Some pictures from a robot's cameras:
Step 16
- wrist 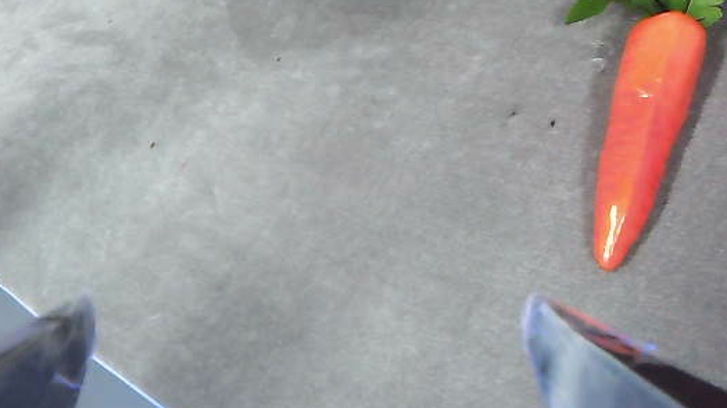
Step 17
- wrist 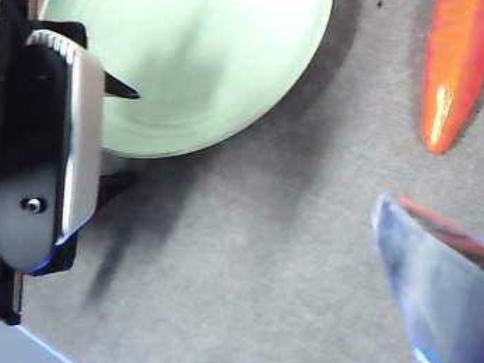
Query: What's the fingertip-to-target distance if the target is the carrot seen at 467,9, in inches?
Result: approximately 9.5 in
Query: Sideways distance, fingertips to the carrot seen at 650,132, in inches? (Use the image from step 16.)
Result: 6.6 in right
